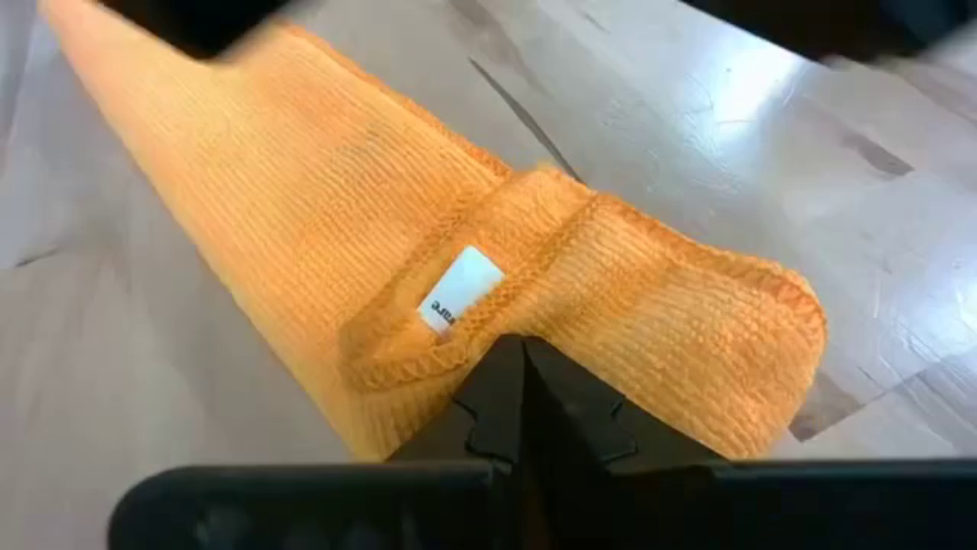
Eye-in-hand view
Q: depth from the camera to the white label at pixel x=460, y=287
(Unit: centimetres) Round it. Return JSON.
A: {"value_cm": 12}
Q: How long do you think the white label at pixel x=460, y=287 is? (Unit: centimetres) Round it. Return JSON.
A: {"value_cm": 2}
